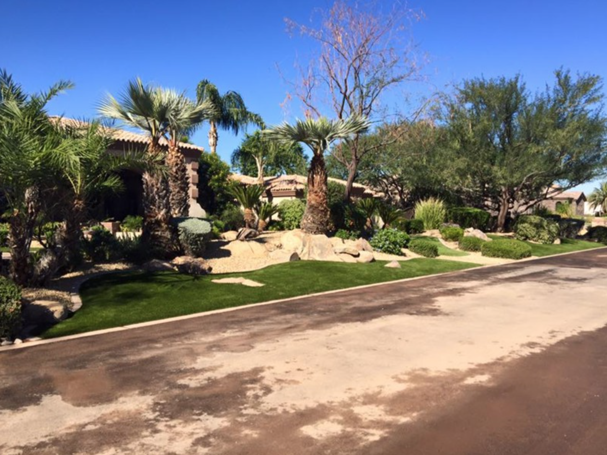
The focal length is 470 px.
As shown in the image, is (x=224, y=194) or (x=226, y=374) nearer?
(x=226, y=374)

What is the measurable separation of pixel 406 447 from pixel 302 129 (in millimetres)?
16243

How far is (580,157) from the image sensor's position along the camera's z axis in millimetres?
26906

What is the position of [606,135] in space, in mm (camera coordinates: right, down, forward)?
(17338, -5268, 26969)

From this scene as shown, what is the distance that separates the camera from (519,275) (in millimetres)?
15617

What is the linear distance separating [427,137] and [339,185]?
21.6 ft

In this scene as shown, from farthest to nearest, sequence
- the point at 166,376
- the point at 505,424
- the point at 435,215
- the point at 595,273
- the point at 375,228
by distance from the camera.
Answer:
the point at 435,215
the point at 375,228
the point at 595,273
the point at 166,376
the point at 505,424

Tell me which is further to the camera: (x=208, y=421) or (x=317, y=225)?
(x=317, y=225)

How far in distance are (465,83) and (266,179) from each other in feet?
63.9

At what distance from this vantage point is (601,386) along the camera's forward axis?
18.3 ft

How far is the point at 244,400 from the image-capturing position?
5.16m

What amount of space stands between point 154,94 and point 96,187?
186 inches

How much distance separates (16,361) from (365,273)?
1038cm

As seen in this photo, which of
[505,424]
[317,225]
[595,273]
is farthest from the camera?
[317,225]

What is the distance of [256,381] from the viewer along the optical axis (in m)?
5.76

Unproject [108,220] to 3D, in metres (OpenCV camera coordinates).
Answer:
(-10.25, -0.37, 24.81)

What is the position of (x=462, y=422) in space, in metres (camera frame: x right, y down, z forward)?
(1.55, 1.91, 4.62)

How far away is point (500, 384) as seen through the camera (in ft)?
18.5

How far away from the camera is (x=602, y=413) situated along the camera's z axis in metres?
4.83

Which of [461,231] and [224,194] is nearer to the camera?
[461,231]

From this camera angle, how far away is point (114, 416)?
4742 mm

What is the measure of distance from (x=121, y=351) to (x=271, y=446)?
3.76 meters

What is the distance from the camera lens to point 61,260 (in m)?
11.2
